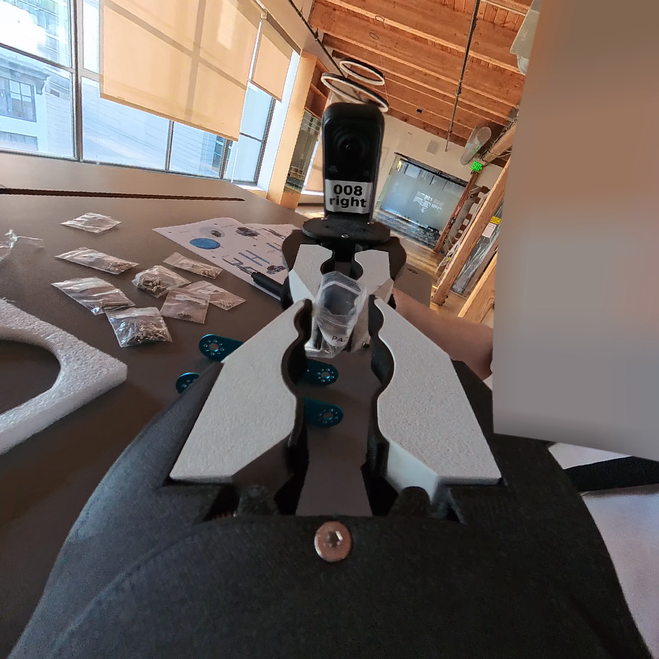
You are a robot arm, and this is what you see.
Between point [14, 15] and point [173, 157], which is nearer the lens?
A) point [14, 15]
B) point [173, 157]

A)

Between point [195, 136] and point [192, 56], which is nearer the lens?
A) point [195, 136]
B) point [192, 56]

B)

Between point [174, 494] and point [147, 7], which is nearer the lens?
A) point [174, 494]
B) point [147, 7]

A)

